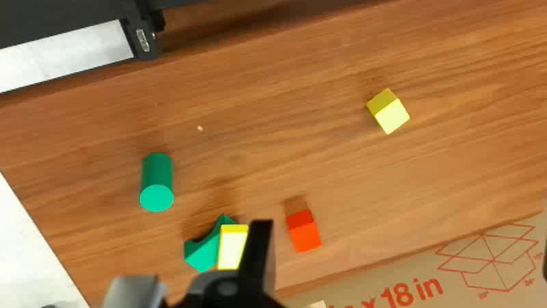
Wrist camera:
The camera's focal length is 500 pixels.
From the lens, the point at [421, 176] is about 61 cm away.
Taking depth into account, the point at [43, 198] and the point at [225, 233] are 19 cm apart.
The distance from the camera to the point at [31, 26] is 46 cm.
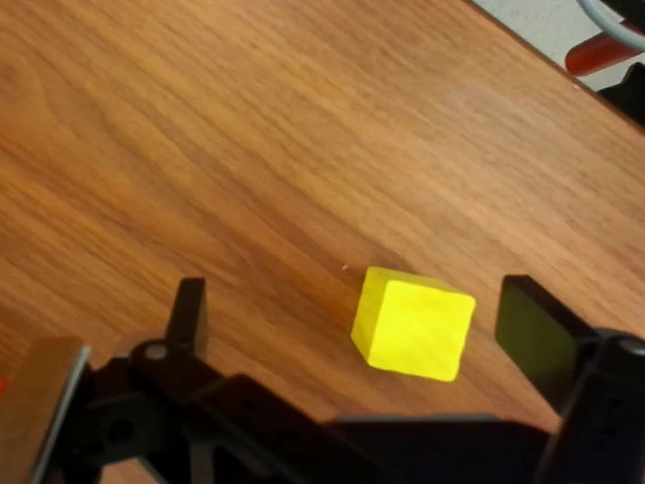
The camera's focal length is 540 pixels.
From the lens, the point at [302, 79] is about 21 cm away.
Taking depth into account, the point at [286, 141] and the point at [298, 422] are 15 cm apart.
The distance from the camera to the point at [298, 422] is 9 cm.
